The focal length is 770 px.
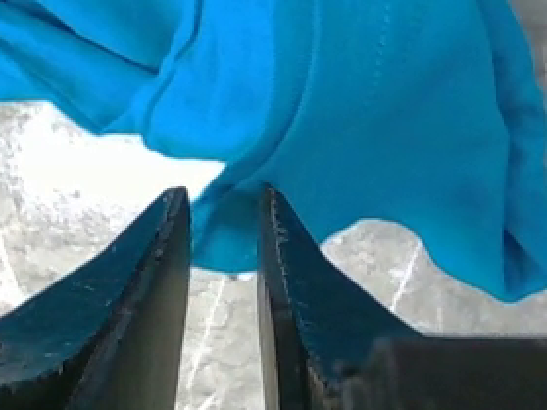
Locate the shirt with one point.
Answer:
[351, 38]

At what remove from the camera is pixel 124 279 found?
0.328 ft

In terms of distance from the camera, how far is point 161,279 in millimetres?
120

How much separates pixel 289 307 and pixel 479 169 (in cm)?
10.9

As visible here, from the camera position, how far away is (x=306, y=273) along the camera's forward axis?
4.07 inches

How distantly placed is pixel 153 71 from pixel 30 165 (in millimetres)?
62

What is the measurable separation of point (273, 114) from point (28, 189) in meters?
0.13

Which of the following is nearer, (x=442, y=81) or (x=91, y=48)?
(x=442, y=81)

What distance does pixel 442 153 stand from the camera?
0.18m

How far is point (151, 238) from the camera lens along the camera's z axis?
0.12 meters

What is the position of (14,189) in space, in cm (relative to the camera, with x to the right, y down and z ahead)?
(-8.9, -0.5, 26.2)

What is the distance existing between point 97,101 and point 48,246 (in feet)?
0.20

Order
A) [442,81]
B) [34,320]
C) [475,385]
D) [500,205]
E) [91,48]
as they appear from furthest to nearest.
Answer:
[91,48], [500,205], [442,81], [34,320], [475,385]

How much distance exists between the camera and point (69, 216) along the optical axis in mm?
259

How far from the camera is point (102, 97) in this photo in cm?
23.1

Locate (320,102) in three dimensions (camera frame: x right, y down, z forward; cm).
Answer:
(1.0, -2.2, 16.3)

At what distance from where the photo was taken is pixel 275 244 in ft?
0.38

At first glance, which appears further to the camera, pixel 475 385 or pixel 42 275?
pixel 42 275
